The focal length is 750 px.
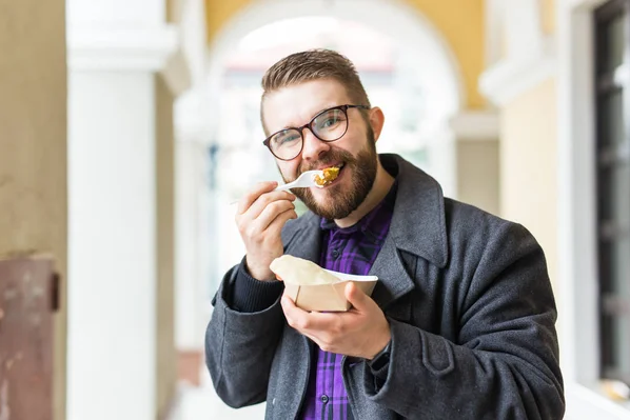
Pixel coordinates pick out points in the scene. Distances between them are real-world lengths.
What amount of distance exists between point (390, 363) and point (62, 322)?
3.52 feet

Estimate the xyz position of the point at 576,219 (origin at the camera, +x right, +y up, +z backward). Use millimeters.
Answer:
(1374, -50, -3961)

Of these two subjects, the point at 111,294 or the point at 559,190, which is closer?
the point at 111,294

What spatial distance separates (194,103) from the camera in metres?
7.18

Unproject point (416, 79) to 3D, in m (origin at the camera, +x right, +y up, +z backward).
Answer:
(1.71, 2.19, -12.68)

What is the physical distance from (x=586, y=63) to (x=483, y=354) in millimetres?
3027

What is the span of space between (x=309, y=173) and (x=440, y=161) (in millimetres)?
6180

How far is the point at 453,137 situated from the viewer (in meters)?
7.25

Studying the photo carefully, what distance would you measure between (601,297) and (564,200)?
0.54 m

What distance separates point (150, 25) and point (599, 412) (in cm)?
263

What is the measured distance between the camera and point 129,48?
11.1 feet

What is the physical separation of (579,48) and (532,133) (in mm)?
700

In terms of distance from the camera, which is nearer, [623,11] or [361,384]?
[361,384]

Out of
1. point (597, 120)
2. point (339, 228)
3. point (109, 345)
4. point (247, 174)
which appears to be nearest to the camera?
point (339, 228)

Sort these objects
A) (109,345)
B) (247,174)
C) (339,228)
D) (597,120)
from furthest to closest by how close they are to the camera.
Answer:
(247,174) → (597,120) → (109,345) → (339,228)

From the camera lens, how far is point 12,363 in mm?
1635

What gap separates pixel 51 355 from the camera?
5.91ft

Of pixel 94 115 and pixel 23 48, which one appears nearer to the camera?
pixel 23 48

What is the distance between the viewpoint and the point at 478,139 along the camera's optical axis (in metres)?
7.26

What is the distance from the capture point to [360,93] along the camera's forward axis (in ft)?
5.39

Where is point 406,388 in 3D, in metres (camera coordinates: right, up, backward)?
(0.16, -0.31, -1.31)

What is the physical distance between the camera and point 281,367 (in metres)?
1.62

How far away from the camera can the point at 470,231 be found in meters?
1.52
